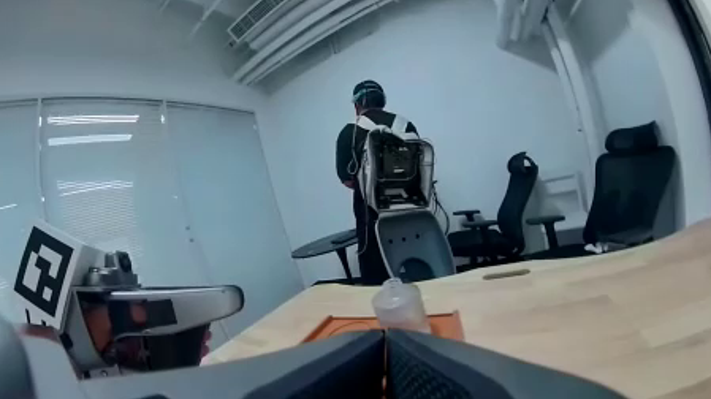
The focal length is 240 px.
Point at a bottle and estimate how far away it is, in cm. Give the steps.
Position in the image: (399, 306)
Opposite edges: (372, 305), (422, 305)
Size in pixels = 422 - 372 = 50 px
Real size ≈ 6.4 cm
Distance from the camera = focal length * real size / size in pixels = 240 * 6.4 / 50 = 30.7 cm
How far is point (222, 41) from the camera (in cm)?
216.1
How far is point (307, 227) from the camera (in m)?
2.71
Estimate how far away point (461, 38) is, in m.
1.85
